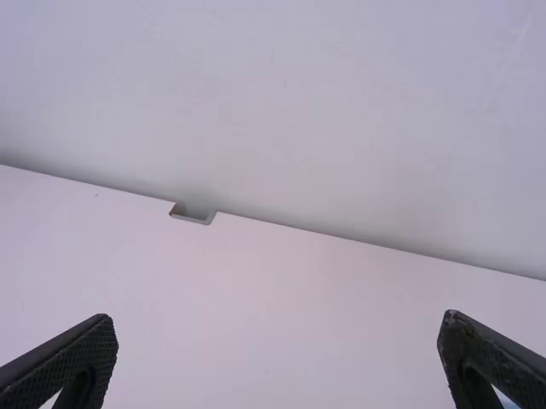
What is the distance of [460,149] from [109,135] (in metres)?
0.47

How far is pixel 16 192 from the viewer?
0.51 m

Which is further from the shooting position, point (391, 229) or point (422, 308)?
point (391, 229)

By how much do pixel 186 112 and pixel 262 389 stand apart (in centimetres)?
33.6

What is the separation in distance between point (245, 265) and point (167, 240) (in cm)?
11.4

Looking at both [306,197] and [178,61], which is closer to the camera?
[178,61]

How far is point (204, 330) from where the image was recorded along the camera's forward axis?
0.36 metres

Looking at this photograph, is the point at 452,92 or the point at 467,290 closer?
the point at 452,92

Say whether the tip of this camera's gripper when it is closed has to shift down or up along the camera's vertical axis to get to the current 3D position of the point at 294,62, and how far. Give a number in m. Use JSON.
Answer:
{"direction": "up", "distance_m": 0.193}

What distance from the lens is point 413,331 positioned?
37.4 centimetres

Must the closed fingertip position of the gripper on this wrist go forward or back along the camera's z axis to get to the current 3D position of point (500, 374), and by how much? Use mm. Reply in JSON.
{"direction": "back", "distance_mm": 26}

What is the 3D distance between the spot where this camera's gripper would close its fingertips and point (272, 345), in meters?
0.28

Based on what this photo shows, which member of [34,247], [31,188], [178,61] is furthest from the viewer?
[31,188]

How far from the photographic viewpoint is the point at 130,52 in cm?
40.1

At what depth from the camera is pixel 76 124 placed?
1.617ft

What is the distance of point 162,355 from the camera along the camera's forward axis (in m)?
0.34

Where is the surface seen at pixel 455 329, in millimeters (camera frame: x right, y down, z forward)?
(47, 31, 86)

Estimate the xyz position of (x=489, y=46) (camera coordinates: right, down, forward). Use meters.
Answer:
(0.202, -0.152, 0.310)

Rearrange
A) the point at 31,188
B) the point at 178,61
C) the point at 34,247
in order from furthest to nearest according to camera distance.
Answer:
the point at 31,188 → the point at 34,247 → the point at 178,61

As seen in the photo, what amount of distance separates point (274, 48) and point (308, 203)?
21.0cm

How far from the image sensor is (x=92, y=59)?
1.374ft

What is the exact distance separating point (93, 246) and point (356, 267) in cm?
34.6

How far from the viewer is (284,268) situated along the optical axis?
0.43 meters

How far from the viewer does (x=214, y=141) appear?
452 mm

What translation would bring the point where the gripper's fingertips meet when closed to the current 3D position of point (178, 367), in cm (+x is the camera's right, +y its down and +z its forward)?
(-9.5, 12.4, 23.6)

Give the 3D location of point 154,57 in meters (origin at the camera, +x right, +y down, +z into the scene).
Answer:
(-0.142, -0.181, 0.397)

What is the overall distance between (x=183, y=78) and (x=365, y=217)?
300 mm
